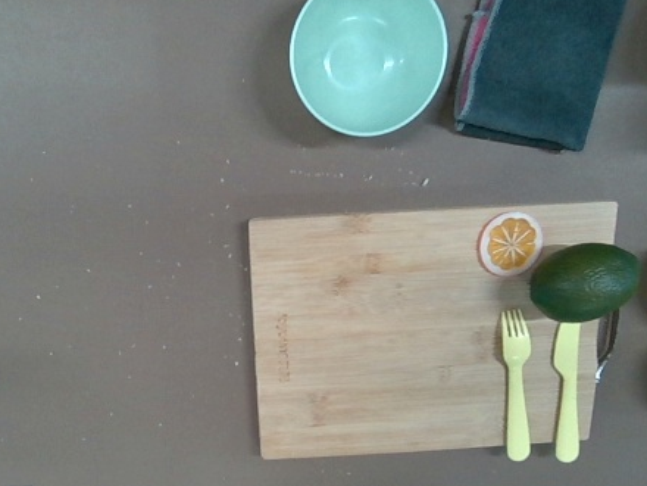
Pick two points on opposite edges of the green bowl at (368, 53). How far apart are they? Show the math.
Physical span: about 11.8 cm
Edges: (290, 51), (446, 51)
Span in the image = 446 - 290 = 156 px
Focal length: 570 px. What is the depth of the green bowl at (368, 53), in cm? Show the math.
Distance from the camera = focal length * physical span / span in the image = 570 * 11.8 / 156 = 43.1 cm
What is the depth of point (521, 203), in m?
0.510
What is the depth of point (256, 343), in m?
0.531
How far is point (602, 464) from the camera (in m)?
0.583
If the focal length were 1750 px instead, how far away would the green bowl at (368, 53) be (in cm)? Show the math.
Distance from the camera = focal length * physical span / span in the image = 1750 * 11.8 / 156 = 132.4 cm
